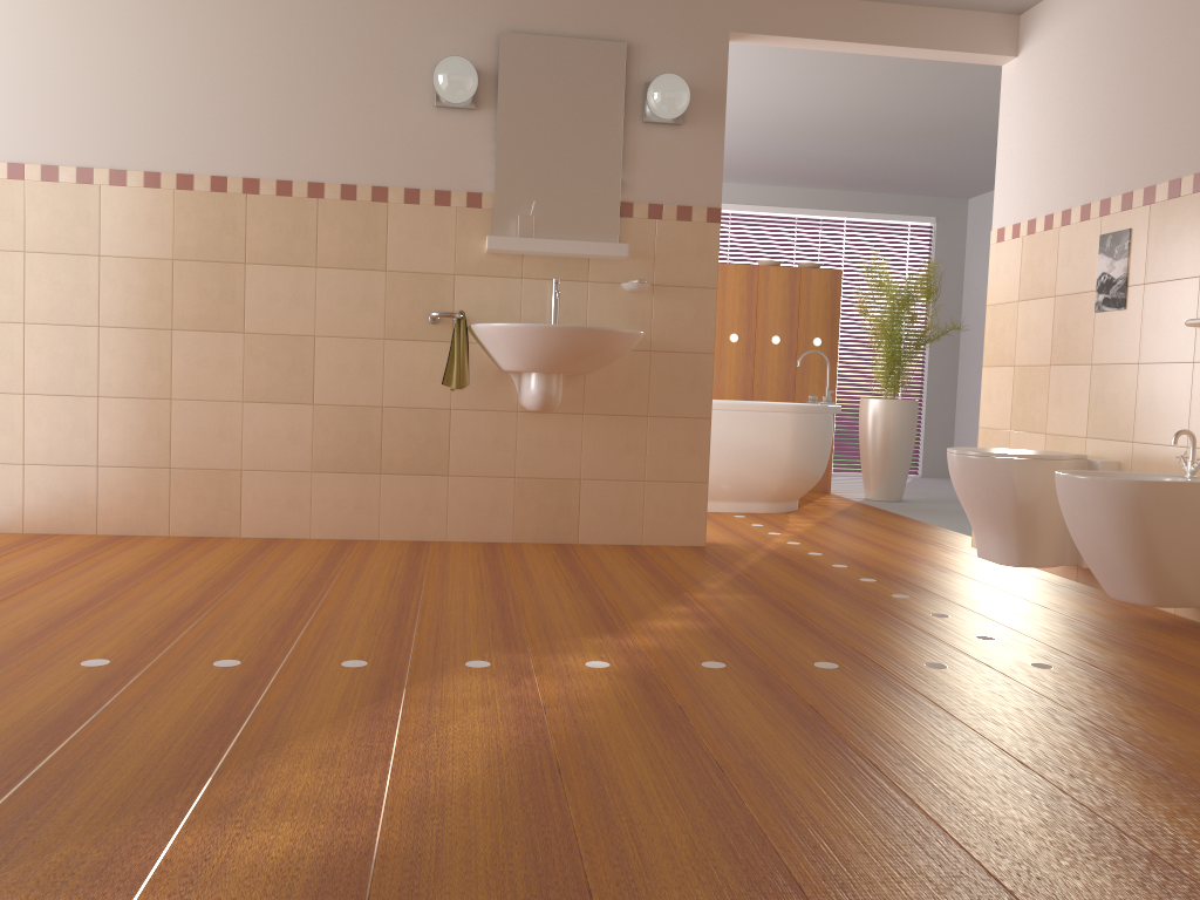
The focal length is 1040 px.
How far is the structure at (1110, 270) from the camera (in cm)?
367.2
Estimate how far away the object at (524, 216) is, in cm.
407.1
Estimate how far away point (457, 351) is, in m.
3.93
